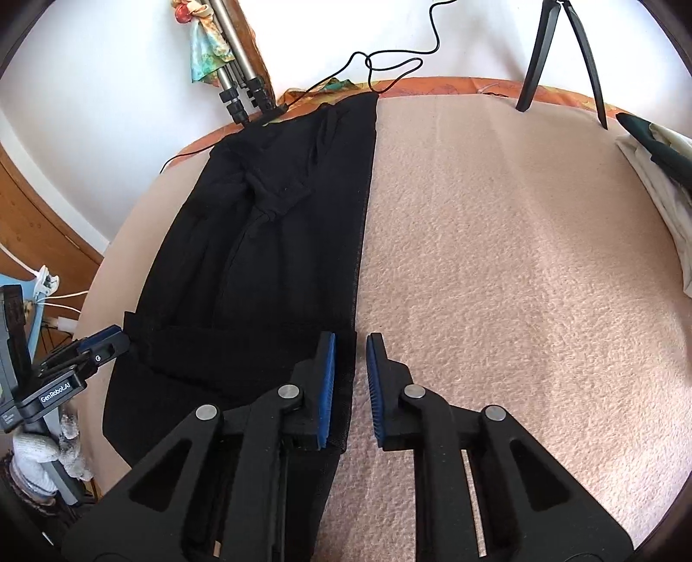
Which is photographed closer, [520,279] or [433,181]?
[520,279]

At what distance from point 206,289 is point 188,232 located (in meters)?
0.091

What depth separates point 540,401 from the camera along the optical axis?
0.094m

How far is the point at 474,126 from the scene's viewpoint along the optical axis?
0.673 feet

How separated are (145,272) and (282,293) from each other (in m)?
0.218

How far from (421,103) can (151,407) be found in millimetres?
391

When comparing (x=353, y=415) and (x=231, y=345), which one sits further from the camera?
(x=231, y=345)

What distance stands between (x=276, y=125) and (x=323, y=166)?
166mm

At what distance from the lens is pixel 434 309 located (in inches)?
5.29

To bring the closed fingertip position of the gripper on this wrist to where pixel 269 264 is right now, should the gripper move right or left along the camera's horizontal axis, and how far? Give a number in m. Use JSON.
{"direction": "left", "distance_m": 0.052}

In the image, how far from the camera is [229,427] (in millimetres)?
63

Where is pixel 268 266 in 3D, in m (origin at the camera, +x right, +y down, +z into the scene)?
(-0.051, -0.007, 0.169)

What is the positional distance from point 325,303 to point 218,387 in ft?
0.275

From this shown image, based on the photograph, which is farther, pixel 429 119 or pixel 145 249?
pixel 145 249

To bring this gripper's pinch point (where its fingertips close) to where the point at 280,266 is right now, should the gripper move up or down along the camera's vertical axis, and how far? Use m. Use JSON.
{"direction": "up", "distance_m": 0.044}

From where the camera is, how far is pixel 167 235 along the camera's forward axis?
24.2 centimetres

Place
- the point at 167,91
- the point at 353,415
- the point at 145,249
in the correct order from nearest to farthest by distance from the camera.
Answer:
the point at 353,415
the point at 145,249
the point at 167,91

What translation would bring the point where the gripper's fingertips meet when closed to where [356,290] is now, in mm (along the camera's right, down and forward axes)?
(4, -29, 19)

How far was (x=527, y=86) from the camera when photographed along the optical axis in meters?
0.185

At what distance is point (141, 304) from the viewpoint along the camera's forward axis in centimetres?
20.1

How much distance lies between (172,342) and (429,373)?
17.5 centimetres

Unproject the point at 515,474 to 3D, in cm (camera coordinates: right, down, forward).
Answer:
(4.0, 4.7, 4.1)

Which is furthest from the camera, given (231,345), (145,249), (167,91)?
(167,91)

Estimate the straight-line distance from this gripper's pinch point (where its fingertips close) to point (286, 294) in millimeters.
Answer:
53

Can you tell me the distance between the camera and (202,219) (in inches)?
8.81

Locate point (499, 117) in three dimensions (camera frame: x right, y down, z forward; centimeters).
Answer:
(15.8, -16.5, 20.6)

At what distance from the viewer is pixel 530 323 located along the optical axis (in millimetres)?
114
